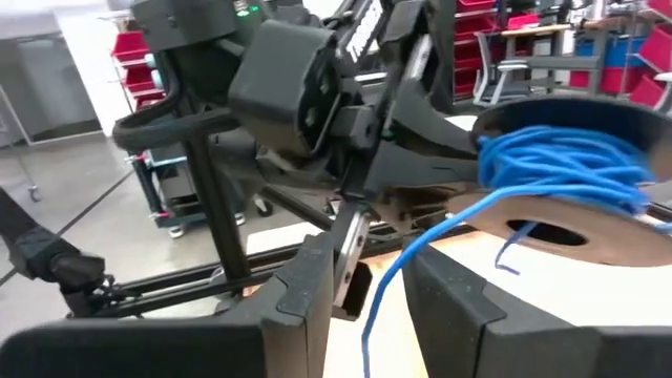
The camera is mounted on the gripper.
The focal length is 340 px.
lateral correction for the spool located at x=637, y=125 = right
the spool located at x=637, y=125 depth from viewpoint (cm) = 9
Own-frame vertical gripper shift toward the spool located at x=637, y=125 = up
